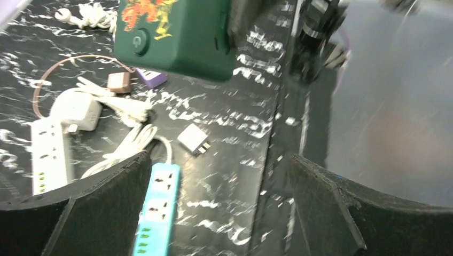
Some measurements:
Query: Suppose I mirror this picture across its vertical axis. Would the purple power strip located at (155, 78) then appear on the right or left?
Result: right
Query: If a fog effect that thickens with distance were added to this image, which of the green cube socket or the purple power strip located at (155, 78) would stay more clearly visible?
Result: the green cube socket
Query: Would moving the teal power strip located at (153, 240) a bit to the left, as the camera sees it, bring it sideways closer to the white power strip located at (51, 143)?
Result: yes
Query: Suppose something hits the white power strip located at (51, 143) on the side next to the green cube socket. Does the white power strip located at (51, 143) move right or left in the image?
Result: left
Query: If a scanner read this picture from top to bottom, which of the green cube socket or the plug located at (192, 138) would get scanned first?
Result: the green cube socket
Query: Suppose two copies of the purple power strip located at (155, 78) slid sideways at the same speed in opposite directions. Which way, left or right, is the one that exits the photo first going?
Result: left
